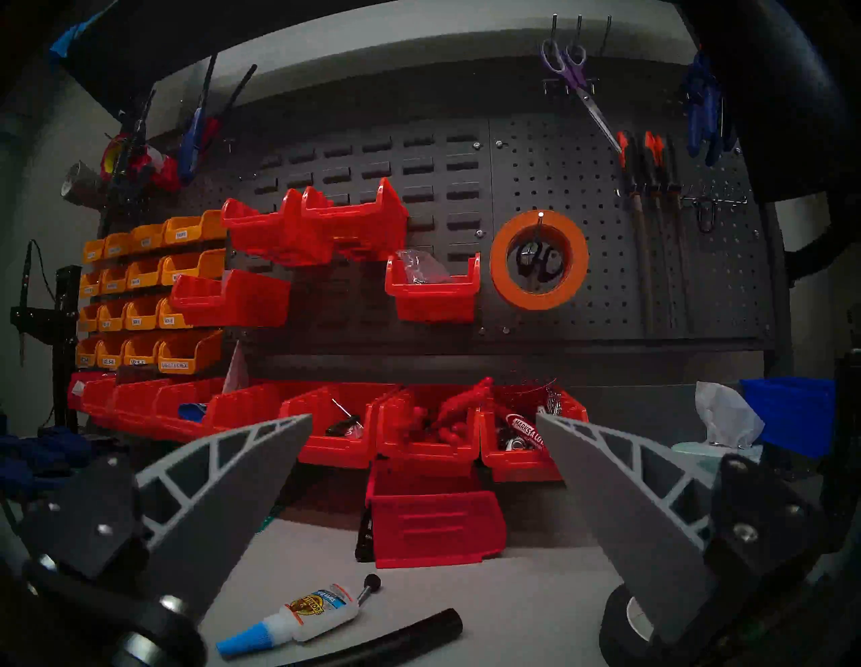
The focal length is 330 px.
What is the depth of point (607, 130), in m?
0.404
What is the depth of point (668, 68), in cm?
45.8
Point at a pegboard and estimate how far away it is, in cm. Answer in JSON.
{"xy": [500, 151], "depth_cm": 50.7}
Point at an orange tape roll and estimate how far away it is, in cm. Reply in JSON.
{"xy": [560, 232], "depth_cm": 36.9}
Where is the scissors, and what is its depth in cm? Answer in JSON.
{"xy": [569, 68], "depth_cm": 40.4}
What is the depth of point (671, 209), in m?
0.447
